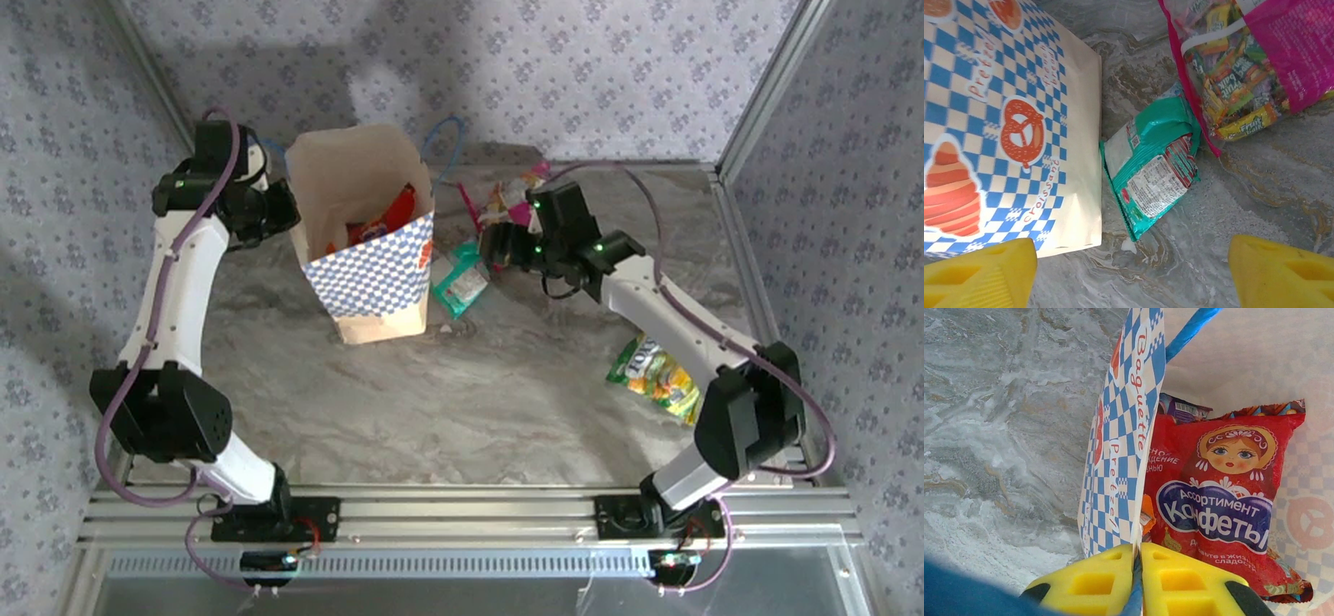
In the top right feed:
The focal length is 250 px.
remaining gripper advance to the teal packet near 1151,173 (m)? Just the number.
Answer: 0.155
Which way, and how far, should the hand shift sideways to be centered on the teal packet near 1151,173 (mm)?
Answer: right 22
